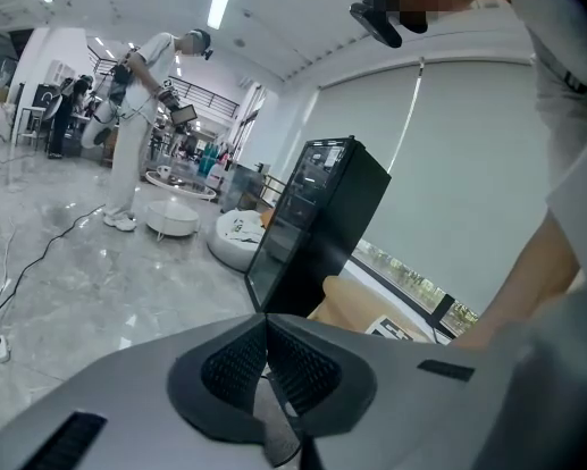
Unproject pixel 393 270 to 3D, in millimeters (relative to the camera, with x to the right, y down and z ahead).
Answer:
(841, 296, 1366)

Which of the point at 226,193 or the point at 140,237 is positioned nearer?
the point at 140,237

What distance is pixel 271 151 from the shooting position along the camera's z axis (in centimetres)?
277.6

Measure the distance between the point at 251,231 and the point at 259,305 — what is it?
87.5 cm

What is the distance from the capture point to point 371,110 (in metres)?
1.574

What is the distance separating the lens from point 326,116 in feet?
7.080

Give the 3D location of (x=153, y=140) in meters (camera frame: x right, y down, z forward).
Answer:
(-2.811, -2.001, 2.566)

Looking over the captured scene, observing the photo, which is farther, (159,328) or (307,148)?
(307,148)

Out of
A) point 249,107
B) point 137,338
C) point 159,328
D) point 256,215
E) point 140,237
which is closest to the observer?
point 137,338

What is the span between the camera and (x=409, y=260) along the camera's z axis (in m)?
1.117

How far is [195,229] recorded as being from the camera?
1522 millimetres

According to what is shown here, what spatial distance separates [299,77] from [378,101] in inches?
77.32

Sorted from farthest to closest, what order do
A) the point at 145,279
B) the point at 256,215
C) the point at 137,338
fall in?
the point at 256,215, the point at 145,279, the point at 137,338

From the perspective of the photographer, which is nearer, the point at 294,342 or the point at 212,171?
the point at 294,342

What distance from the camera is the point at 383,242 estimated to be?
1.283m

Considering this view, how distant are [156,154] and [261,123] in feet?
8.408

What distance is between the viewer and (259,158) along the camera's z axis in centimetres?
312.9

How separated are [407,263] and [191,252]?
157.7cm

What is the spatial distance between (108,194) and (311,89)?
3.131 meters

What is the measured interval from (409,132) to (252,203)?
199.1 centimetres

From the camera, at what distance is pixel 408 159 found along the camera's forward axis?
1.239 meters

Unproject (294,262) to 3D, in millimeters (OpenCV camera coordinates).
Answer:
(7, 136, 834)

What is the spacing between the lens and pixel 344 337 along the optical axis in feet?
0.257
